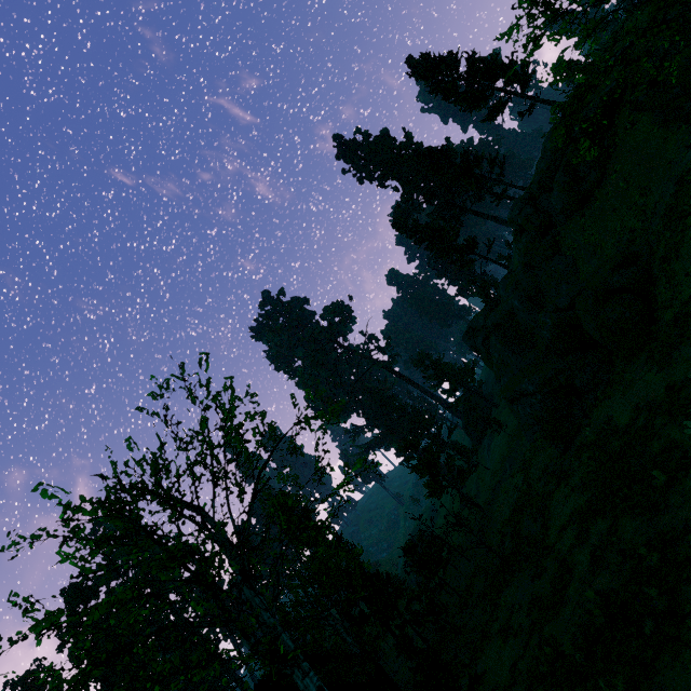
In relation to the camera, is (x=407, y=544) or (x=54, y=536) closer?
(x=54, y=536)

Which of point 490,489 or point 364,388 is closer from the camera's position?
point 490,489

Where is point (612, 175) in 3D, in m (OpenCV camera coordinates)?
(17.55, -11.17, 22.69)

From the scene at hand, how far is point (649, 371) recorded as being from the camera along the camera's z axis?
15.9m

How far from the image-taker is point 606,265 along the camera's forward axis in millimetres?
22000

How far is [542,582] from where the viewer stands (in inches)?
658

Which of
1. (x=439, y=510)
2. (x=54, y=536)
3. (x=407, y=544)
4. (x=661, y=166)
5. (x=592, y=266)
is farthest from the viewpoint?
(x=439, y=510)

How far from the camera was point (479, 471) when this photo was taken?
190 feet

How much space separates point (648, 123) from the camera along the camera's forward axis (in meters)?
20.2

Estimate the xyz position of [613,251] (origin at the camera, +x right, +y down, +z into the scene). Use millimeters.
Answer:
(18225, -6417, 23469)

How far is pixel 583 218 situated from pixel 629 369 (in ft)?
43.5

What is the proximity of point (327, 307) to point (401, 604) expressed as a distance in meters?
56.9

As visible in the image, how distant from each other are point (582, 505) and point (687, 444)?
20.0 ft

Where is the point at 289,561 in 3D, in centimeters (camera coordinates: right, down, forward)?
(-499, 1941, 3098)

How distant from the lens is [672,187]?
60.1 feet

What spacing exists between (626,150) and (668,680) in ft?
87.4

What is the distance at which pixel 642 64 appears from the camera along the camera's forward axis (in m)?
8.86

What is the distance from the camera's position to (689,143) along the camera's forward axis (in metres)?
18.0

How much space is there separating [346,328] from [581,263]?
56.0 meters

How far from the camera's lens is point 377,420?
7150 cm

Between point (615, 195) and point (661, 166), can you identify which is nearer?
point (661, 166)

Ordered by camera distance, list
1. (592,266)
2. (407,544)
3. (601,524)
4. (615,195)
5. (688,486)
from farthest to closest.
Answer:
(407,544)
(592,266)
(615,195)
(601,524)
(688,486)

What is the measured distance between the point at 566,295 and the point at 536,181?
11555 mm
